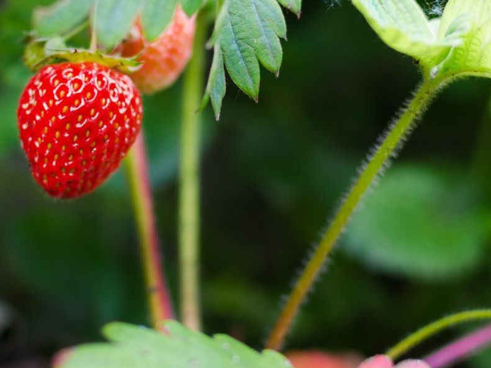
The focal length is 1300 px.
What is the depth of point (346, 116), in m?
0.35
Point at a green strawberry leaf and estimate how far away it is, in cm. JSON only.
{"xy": [488, 43], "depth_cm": 17.5}
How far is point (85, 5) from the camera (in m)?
0.17
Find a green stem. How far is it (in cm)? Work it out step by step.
Position in the image: (190, 182)
Edges: (189, 326), (198, 15)
Size in pixels = √((198 − 189)² + (326 − 15)²) = 311 px
Physical size ≈ 5.6 cm
Distance = focal length × physical size ÷ size in pixels = 1300 × 5.6 ÷ 311 = 23.4 cm
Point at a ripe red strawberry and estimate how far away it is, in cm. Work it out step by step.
Position in the image: (77, 125)
Edges: (51, 194), (101, 66)
Size in pixels = √((101 − 51)² + (194 − 66)²) = 137 px
Physical size ≈ 2.0 cm
Distance = focal length × physical size ÷ size in pixels = 1300 × 2.0 ÷ 137 = 19.0 cm
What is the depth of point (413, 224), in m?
0.29
